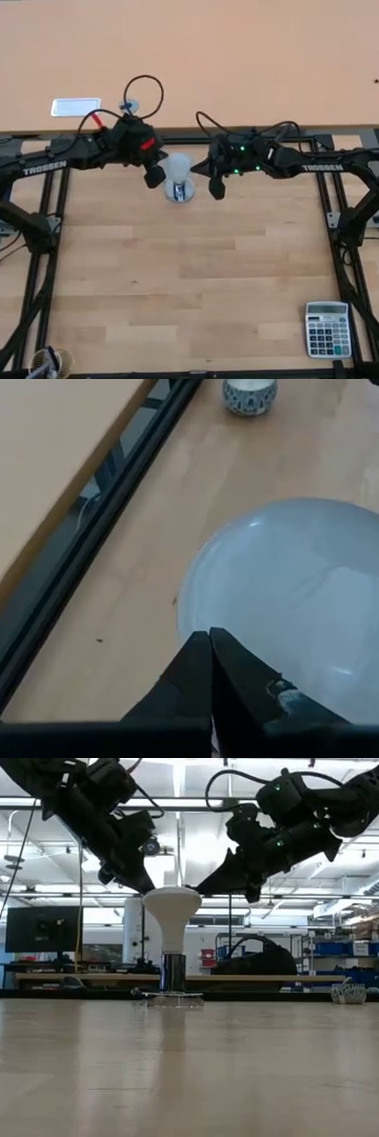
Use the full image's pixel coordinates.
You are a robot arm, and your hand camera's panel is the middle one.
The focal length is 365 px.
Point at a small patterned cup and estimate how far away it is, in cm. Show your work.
Position in the image: (249, 396)
Edge pixels: (223, 397), (275, 397)
Size in pixels = 275 - 223 = 52 px
Actual size ≈ 5.9 cm
Distance from the camera = focal length * actual size / size in pixels = 365 * 5.9 / 52 = 41.4 cm
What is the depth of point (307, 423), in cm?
41.7
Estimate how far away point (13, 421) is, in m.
0.481
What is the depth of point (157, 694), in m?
0.067
